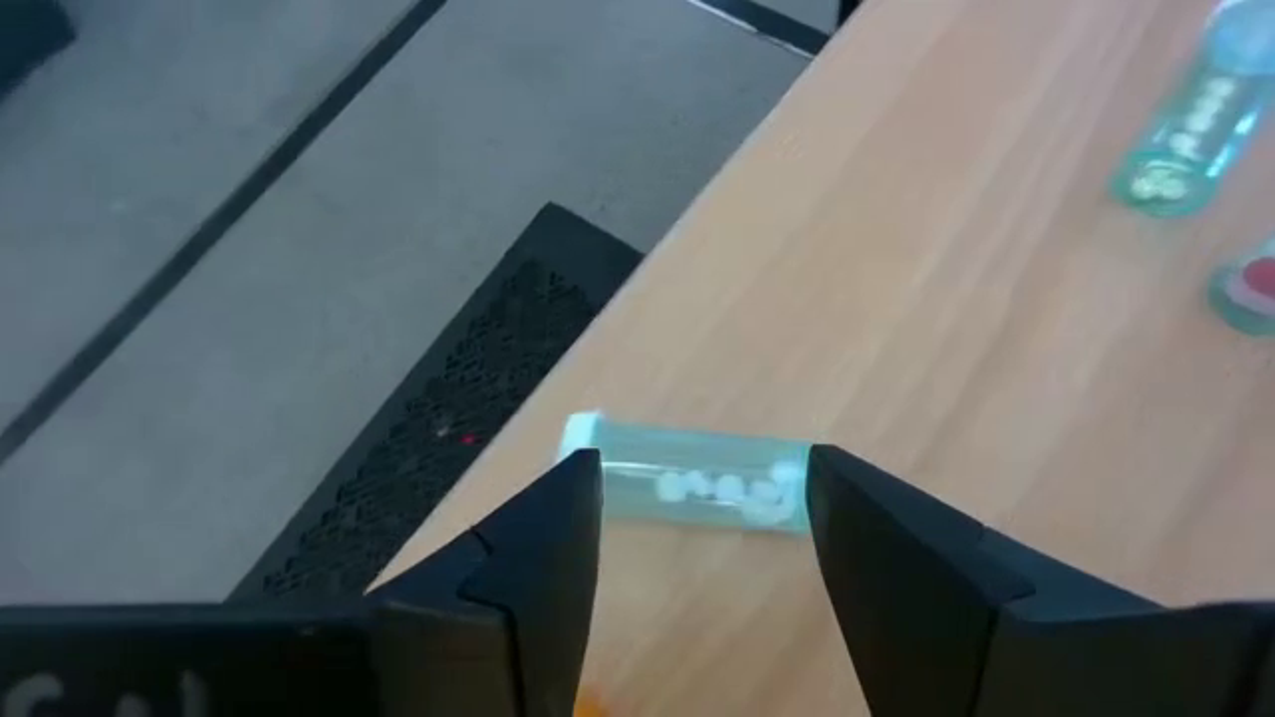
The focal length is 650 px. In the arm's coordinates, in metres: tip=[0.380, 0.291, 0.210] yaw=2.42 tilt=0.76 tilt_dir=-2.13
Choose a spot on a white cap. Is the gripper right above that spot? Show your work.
White cap: pixel (582, 421)
Spot straight below the gripper: (720, 525)
Error right in the picture ~ -0.034 m
Error up in the picture ~ 0.026 m
Picture right, in the arm's axes = (cos(yaw), sin(yaw)) = (cos(2.42), sin(2.42)) = (-0.751, 0.661)
Picture up, in the arm's axes = (-sin(yaw), cos(yaw)) = (-0.661, -0.751)
Move = error right * picture right + error up * picture up = -0.034 * (-0.751, 0.661) + 0.026 * (-0.661, -0.751) = (0.008, -0.042) m
New position = tip + move = (0.380, 0.291) + (0.008, -0.042) = (0.388, 0.249) m
Length of the move = sqrt(0.008**2 + (-0.042)**2) = 0.043 m
Lined up (within 0.02 m)? 0.043 >= 0.02, so no
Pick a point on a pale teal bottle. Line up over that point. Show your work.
Pale teal bottle: pixel (684, 477)
Spot straight below the gripper: (720, 525)
Error right in the picture ~ -0.007 m
Error up in the picture ~ 0.010 m
Picture right, in the arm's axes = (cos(yaw), sin(yaw)) = (cos(2.42), sin(2.42)) = (-0.751, 0.661)
Picture up, in the arm's axes = (-sin(yaw), cos(yaw)) = (-0.661, -0.751)
Move = error right * picture right + error up * picture up = -0.007 * (-0.751, 0.661) + 0.010 * (-0.661, -0.751) = (-0.001, -0.012) m
New position = tip + move = (0.380, 0.291) + (-0.001, -0.012) = (0.379, 0.279) m
Length of the move = sqrt((-0.001)**2 + (-0.012)**2) = 0.012 m
Lined up before moving (within 0.02 m)? 0.012 < 0.02, so yes
